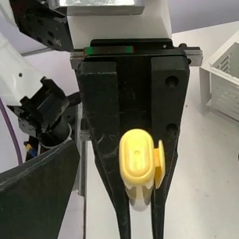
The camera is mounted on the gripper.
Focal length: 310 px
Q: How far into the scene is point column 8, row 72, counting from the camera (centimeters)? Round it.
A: 49 cm
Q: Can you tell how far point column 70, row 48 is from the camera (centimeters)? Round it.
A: 29 cm
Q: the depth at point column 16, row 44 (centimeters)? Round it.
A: 85 cm
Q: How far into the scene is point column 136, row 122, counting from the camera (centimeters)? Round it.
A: 20 cm
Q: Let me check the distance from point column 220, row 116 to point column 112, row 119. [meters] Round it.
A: 0.45 m
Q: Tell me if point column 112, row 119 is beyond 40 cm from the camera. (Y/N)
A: N
